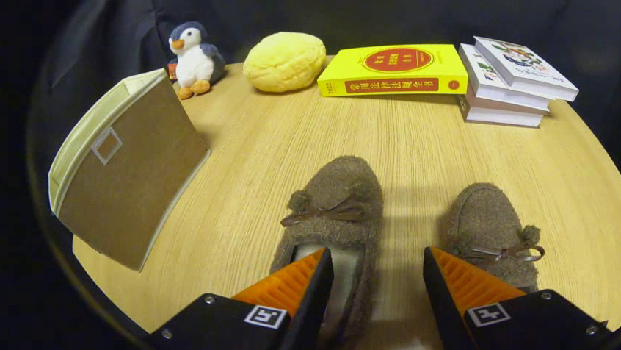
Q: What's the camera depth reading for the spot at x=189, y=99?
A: The spot at x=189, y=99 sits about 544 mm away.
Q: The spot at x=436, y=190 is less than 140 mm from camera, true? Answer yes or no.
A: No
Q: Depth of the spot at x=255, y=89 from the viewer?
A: Somewhere near 515 mm.
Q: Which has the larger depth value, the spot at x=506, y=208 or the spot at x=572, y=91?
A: I'd go with the spot at x=572, y=91.
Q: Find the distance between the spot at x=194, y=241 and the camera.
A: The spot at x=194, y=241 sits about 275 mm away.
